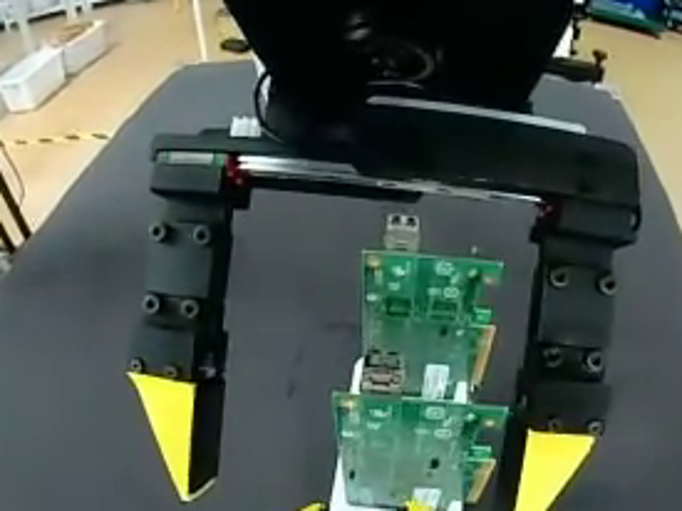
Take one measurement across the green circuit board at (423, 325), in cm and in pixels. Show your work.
Physical size ≈ 6.8 cm
Endpoints: (362, 320), (493, 331)
Size in pixels = √((493 − 362)² + (331 − 320)²) = 131 px
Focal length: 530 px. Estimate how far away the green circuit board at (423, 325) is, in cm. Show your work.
Distance from the camera = focal length × physical size ÷ size in pixels = 530 × 6.8 ÷ 131 = 27.5 cm
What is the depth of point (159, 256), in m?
0.137
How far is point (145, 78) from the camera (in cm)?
245.3
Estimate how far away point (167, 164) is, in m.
0.134
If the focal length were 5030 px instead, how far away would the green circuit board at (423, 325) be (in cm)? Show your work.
Distance from the camera = focal length × physical size ÷ size in pixels = 5030 × 6.8 ÷ 131 = 261.1 cm
